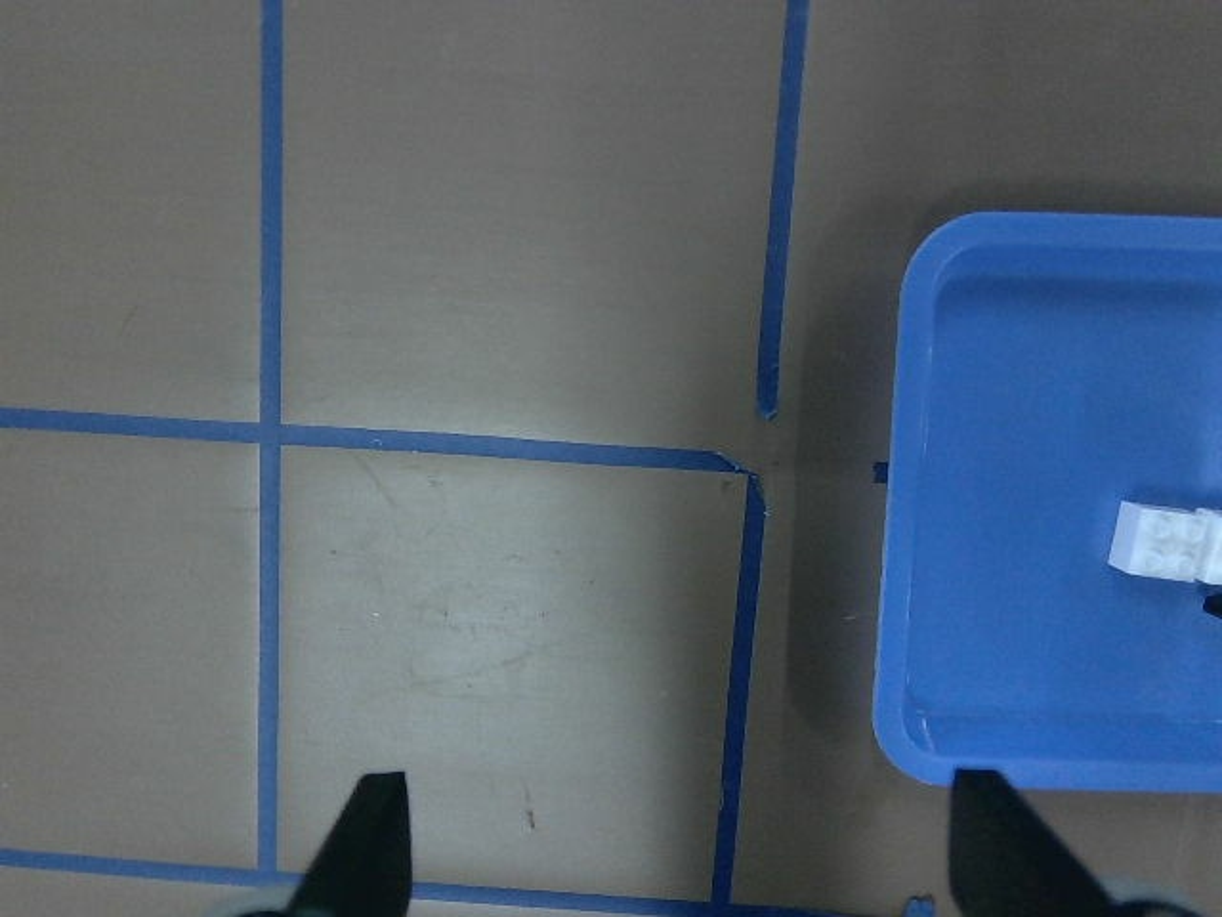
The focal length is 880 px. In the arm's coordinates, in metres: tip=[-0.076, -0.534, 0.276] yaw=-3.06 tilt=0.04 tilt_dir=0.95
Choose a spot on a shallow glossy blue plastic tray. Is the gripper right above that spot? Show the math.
Shallow glossy blue plastic tray: pixel (1058, 371)
Spot straight below the gripper: (654, 503)
Offset right in the picture ≈ 0.194 m
Offset up in the picture ≈ 0.063 m
Picture right, in the arm's axes = (cos(yaw), sin(yaw)) = (cos(-3.06), sin(-3.06)) = (-0.997, -0.082)
Picture up, in the arm's axes = (-sin(yaw), cos(yaw)) = (0.082, -0.997)
Move = offset right · picture right + offset up · picture up = 0.194 · (-0.997, -0.082) + 0.063 · (0.082, -0.997) = (-0.188, -0.079) m
Target = tip + move = (-0.076, -0.534) + (-0.188, -0.079) = (-0.264, -0.613) m
Distance to move = √((-0.188)² + (-0.079)²) = 0.204 m
Lined up (within 0.02 m)? 0.204 ≥ 0.02, so no
